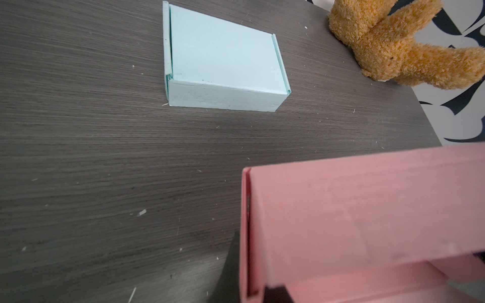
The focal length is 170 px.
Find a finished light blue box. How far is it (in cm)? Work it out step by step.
Position in the image: (224, 67)
Edge pixels: (223, 108), (228, 21)
Size in the image = √((228 - 223)² + (108 - 21)²) = 87 px
Physical size ≈ 11.0 cm
Depth = focal length · physical size / size in the image = 170 · 11.0 / 87 = 21.5 cm
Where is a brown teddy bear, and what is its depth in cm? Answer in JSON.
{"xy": [378, 35], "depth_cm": 35.7}
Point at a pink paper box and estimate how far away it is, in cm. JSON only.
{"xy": [362, 228], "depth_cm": 5.3}
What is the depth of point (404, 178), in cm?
6.4
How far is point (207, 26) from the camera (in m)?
0.209
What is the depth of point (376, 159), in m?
0.071
